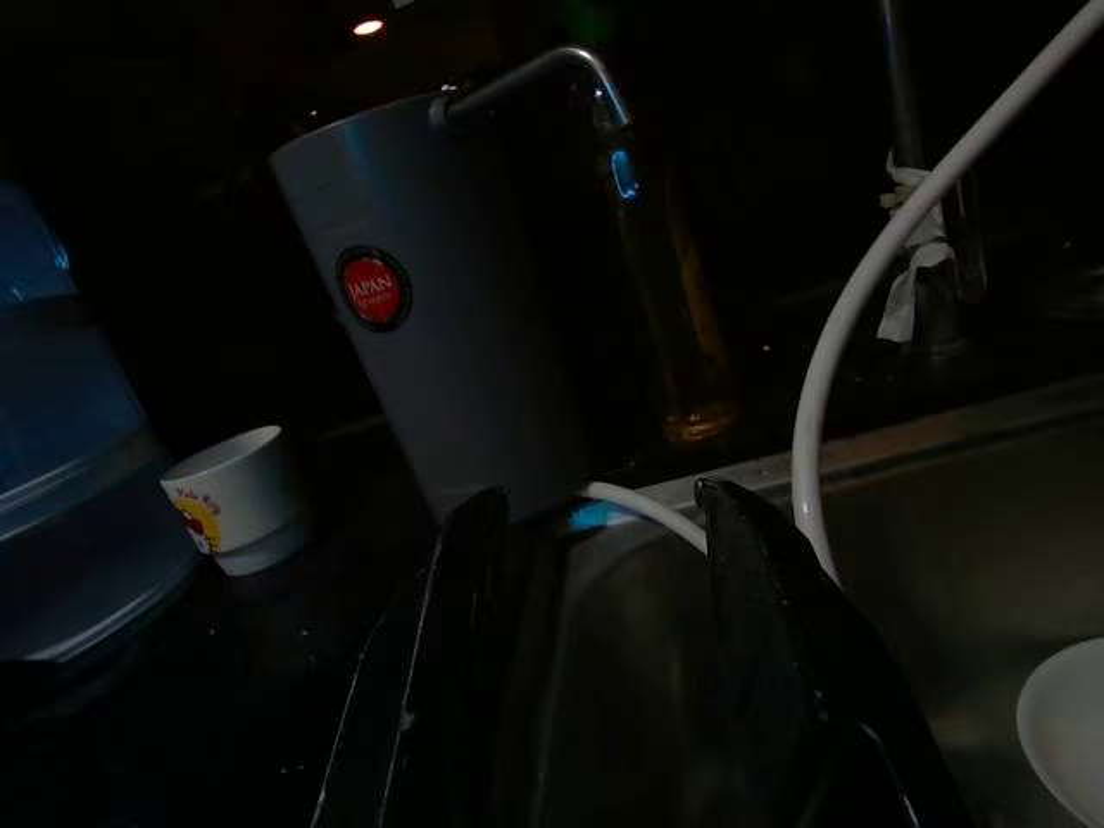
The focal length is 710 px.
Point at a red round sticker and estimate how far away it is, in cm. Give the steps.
Pixel: (376, 292)
Edge pixels: (358, 252), (394, 325)
Size in the image = √((394 - 358)² + (325 - 252)²) = 81 px
Real size ≈ 4.2 cm
Depth = focal length · real size / size in the image = 710 · 4.2 / 81 = 36.8 cm
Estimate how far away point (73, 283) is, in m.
0.51
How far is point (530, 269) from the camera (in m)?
0.41
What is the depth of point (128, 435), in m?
0.51
